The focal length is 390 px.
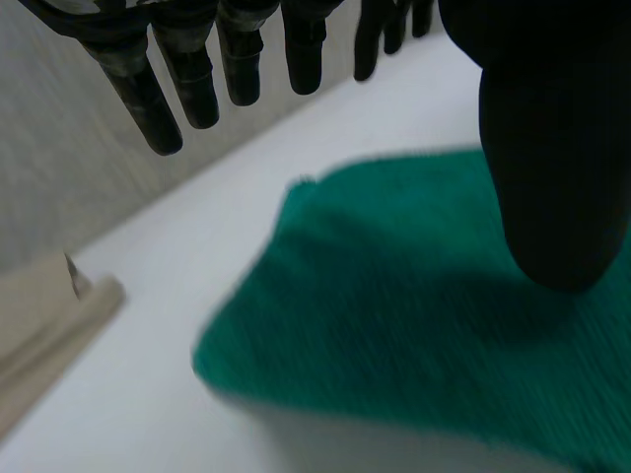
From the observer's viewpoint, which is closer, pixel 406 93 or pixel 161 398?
pixel 161 398

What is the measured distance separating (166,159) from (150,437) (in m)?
0.533

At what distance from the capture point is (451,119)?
389 millimetres

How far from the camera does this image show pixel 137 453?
0.203 meters

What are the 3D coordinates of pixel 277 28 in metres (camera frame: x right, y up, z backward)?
(-0.072, 0.393, -0.712)

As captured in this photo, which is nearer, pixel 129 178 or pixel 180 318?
pixel 180 318

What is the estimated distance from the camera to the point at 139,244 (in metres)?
0.488

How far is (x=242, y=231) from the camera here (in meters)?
0.380

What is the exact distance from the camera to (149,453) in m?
0.200

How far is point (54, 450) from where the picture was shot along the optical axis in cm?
23.3

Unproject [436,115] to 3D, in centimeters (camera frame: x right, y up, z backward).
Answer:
(12.9, 13.3, -41.4)

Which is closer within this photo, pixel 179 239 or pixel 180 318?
pixel 180 318

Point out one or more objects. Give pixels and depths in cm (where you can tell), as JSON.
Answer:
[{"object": "towel", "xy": [414, 306]}, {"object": "tan garment", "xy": [39, 330], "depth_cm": 31.6}]

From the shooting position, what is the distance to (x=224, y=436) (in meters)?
0.188

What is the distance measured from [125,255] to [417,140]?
0.368m

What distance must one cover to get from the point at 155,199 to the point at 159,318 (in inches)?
15.79

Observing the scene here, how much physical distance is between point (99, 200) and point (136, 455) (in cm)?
51.0

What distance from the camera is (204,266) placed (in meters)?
0.350
